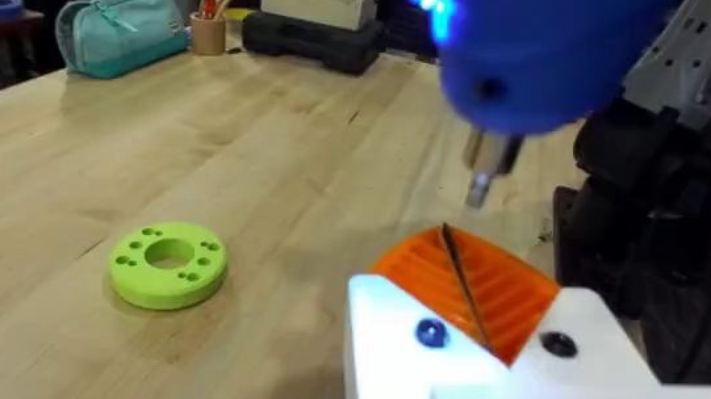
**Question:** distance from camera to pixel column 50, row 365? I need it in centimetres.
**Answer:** Roughly 29.9 cm.

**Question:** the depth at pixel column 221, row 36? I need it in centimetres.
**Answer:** Roughly 83.3 cm.

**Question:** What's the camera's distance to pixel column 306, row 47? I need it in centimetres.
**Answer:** Roughly 85.7 cm.

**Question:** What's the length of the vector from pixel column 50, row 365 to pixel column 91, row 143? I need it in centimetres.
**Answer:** Roughly 31.1 cm.

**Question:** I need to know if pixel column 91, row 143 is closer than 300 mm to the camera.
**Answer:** Nope.

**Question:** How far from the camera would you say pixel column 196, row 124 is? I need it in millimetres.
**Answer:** Roughly 614 mm.

